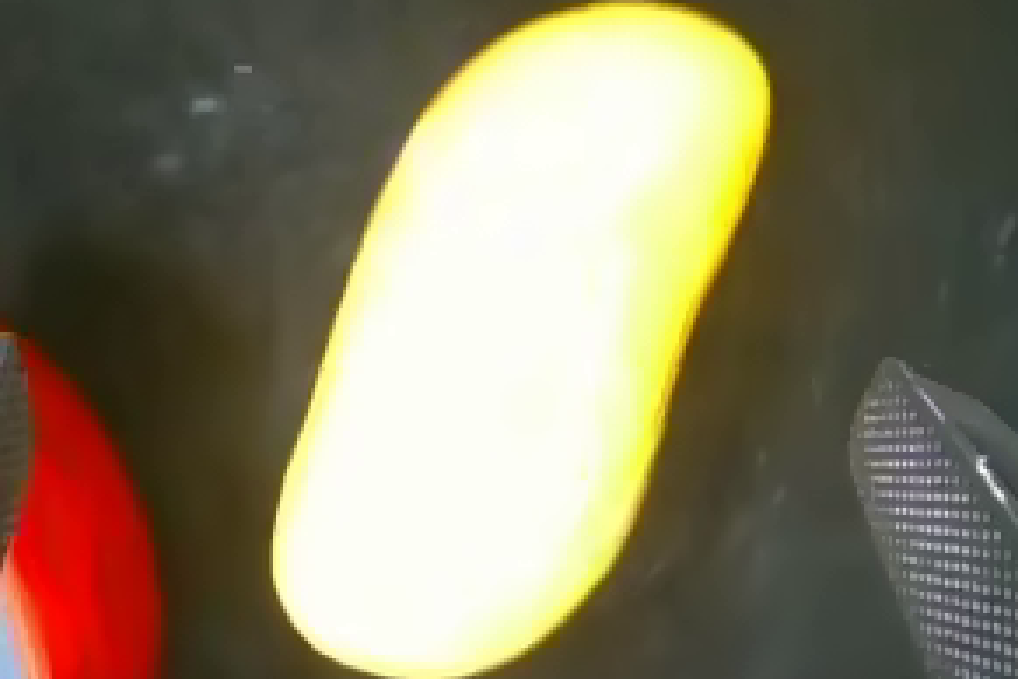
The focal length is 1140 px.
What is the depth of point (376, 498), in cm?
18.1
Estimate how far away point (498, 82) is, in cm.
17.3
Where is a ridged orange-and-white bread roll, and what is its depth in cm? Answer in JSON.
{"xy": [554, 222], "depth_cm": 17.1}
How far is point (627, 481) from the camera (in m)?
0.18
